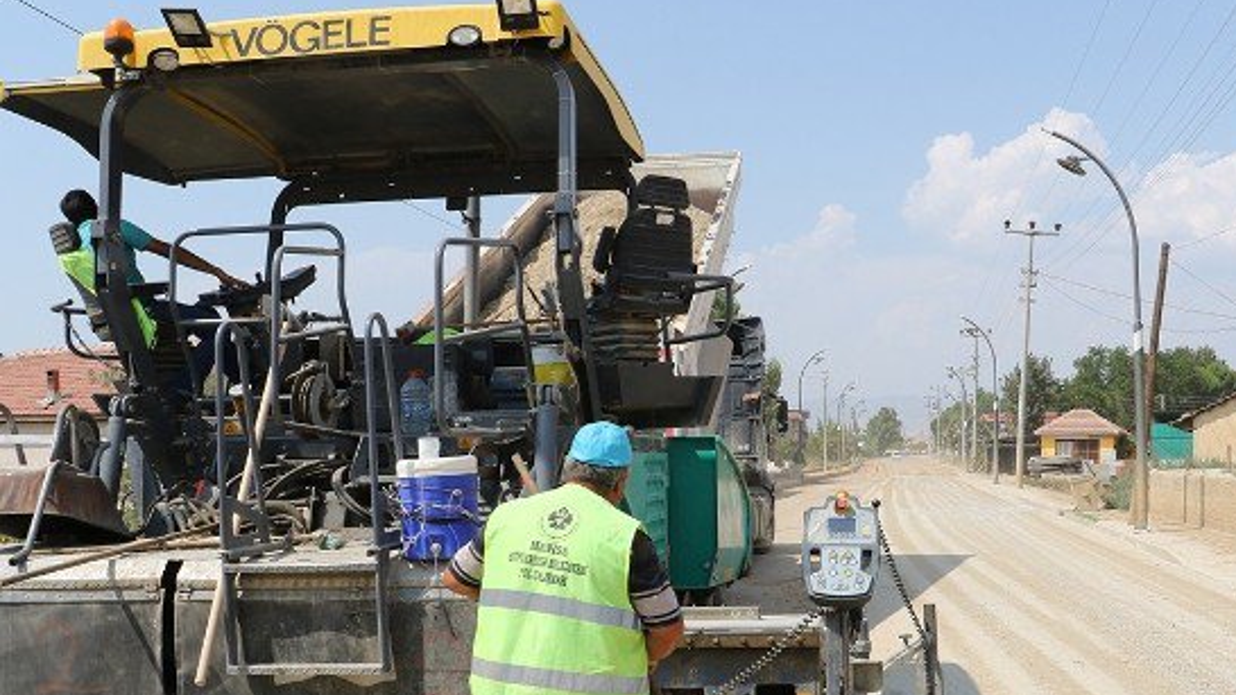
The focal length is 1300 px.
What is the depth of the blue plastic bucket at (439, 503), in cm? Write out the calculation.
Endpoints: (439, 456), (439, 561)
Physical size ≈ 36.7 cm
Size in pixels = 561 − 456 = 105 px
Depth = focal length × physical size ÷ size in pixels = 1300 × 36.7 ÷ 105 = 454.4 cm
